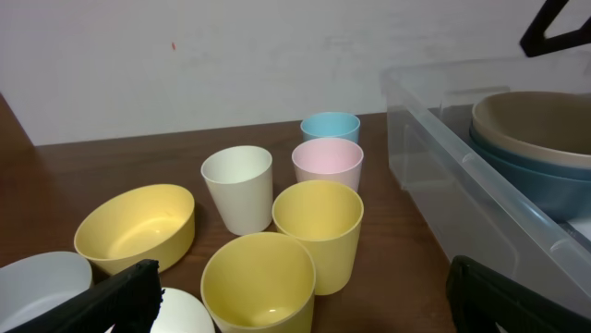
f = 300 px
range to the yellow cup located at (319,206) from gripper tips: 199mm
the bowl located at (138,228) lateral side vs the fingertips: Left
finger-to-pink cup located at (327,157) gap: 268mm
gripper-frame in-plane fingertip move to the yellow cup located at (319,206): Right by 21mm; down by 91mm
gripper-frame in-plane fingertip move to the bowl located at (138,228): Left by 197mm; down by 158mm
